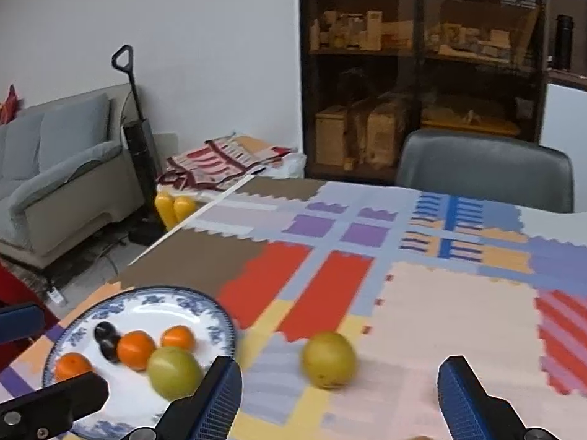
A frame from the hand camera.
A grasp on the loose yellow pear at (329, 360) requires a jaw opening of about forty-six millimetres.
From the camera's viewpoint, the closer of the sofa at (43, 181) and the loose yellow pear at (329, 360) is the loose yellow pear.
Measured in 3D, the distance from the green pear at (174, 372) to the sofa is one thousand six hundred ninety-nine millimetres.
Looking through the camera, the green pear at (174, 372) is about two hundred eighty-one millimetres away.
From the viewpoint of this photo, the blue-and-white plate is three hundred ninety millimetres away.
